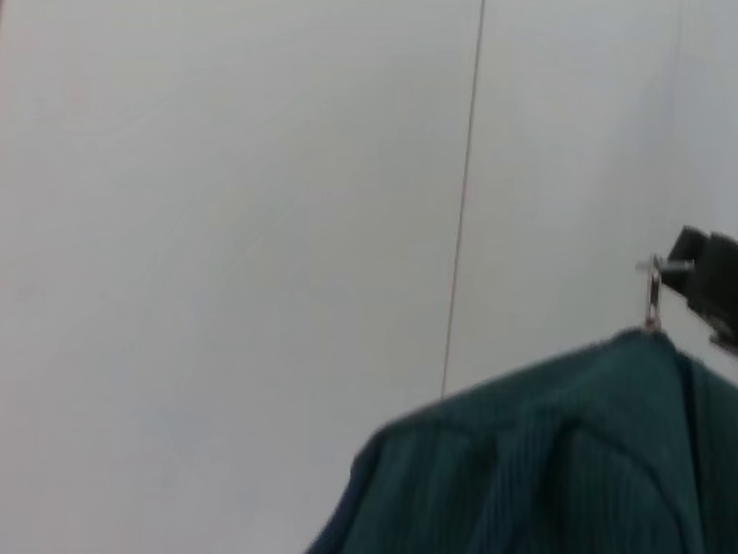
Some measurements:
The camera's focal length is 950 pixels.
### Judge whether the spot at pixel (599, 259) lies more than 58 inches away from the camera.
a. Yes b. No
b.

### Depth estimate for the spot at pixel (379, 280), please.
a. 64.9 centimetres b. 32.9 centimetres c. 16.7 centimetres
a.

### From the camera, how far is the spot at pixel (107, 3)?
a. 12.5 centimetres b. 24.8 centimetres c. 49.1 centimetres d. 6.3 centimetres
c.

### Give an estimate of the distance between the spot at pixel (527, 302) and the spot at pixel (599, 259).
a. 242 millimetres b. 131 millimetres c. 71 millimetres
b.

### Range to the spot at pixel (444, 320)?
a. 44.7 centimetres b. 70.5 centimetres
b.

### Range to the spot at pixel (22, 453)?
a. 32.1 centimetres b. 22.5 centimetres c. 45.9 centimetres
c.

